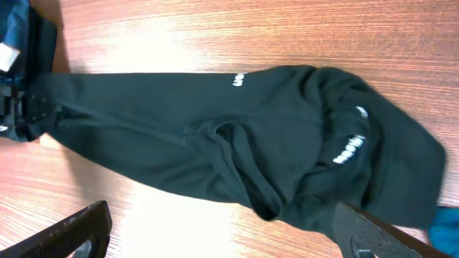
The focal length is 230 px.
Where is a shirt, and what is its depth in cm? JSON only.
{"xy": [215, 144], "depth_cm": 32.1}
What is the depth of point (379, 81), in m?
0.272
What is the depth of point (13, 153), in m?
0.488
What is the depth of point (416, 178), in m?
0.245
